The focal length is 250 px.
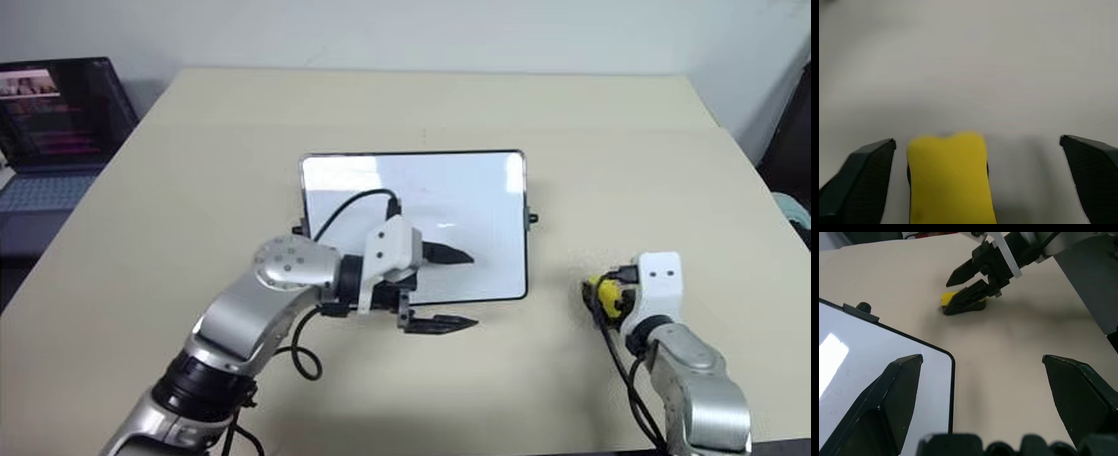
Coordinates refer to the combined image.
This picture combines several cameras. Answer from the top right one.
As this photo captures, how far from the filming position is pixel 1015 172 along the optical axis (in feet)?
0.393

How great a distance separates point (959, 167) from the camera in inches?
3.99

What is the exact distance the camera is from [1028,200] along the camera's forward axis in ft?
0.369

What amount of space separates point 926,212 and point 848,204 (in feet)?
0.120

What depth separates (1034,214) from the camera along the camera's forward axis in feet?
0.357

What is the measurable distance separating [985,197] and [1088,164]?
0.128 feet

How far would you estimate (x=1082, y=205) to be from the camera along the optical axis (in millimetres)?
87

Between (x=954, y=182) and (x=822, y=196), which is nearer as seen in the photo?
(x=822, y=196)

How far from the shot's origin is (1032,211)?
110mm

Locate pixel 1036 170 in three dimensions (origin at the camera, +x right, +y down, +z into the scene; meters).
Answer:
(0.034, 0.029, 0.121)

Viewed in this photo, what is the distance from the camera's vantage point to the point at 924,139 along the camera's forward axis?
0.108 meters

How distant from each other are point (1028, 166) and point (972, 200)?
0.135ft

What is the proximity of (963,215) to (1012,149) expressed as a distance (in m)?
0.049

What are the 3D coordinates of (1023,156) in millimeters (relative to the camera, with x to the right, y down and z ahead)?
(28, 23, 125)

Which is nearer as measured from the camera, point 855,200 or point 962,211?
point 855,200

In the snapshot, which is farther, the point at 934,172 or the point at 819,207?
the point at 934,172

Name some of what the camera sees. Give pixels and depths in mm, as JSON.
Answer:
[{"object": "yellow eraser", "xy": [950, 205], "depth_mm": 91}]

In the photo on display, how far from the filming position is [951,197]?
0.093 meters
